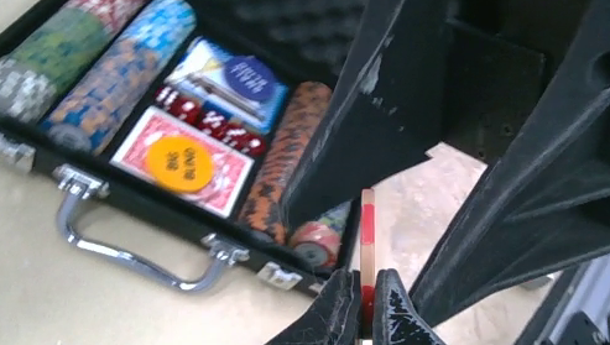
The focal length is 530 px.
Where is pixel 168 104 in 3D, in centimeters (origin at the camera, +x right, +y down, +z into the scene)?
(-10.6, -5.4, 45.2)

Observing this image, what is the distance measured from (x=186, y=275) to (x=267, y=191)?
0.281 feet

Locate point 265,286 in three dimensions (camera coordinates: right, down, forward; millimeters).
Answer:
(-29, 90, 429)

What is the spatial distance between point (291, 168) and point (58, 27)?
0.636 feet

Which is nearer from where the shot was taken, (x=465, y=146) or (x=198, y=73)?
(x=465, y=146)

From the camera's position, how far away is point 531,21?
15.7cm

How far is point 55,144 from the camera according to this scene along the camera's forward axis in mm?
378

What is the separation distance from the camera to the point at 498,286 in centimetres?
14.4

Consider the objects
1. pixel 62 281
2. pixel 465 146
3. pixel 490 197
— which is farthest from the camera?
pixel 62 281

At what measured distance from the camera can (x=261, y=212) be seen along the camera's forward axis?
1.343ft

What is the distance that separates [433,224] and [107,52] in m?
0.34

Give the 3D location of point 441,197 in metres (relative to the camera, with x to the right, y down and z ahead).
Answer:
(0.153, 0.028, 0.579)

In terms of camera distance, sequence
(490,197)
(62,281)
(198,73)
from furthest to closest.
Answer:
1. (198,73)
2. (62,281)
3. (490,197)

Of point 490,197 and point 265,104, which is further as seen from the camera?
point 265,104

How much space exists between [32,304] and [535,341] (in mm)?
442

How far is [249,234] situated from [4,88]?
0.18 metres

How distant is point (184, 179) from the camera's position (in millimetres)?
409

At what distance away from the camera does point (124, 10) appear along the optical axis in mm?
464

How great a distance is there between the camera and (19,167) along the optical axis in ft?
1.27

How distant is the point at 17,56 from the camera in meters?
0.39

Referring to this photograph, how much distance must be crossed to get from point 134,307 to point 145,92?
0.17m

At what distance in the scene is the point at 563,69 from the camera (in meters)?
0.12

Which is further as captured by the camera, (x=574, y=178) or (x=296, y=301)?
(x=296, y=301)
